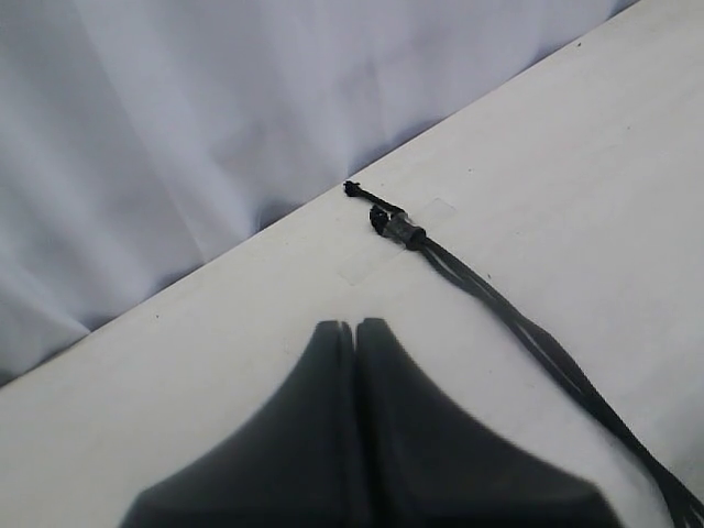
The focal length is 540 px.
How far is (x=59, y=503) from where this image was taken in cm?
43.5

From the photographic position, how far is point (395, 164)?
644 millimetres

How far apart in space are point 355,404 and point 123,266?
1.585 ft

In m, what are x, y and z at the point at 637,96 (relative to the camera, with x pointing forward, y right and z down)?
(0.652, 0.342, -0.171)

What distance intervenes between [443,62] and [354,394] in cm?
59.5

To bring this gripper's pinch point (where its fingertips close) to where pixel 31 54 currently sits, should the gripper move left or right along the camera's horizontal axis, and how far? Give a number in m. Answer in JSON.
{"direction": "left", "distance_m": 0.227}

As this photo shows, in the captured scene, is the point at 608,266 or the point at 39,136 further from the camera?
the point at 608,266

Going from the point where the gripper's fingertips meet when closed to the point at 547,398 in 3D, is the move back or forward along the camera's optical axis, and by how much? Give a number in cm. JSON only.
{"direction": "forward", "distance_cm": 30.1}

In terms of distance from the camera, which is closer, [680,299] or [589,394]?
[589,394]

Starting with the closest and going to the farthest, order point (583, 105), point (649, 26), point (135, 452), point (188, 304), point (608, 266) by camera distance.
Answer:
point (135, 452)
point (608, 266)
point (188, 304)
point (583, 105)
point (649, 26)

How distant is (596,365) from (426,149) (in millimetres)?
321

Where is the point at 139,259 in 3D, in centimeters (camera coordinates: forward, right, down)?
(53.9, -20.9, 2.0)

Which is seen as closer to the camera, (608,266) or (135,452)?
(135,452)

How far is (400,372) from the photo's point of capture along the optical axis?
0.298ft

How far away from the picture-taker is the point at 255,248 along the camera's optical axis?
591 millimetres

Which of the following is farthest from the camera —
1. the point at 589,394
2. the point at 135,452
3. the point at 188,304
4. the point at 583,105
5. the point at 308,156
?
the point at 583,105

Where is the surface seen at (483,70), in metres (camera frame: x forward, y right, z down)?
(0.688, 0.168, -0.213)

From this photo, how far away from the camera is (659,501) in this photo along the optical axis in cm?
36.1

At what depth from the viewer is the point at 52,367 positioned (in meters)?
0.53

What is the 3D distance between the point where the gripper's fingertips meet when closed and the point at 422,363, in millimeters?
353

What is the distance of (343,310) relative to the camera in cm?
51.2

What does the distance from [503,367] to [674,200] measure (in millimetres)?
254

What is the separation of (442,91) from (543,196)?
0.19 m

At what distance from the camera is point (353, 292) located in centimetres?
52.5

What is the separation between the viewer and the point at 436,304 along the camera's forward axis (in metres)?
0.50

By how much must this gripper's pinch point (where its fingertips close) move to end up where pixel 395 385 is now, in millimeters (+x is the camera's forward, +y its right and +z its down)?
(-33, 6, -9)

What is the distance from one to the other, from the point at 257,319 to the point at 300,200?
0.16 m
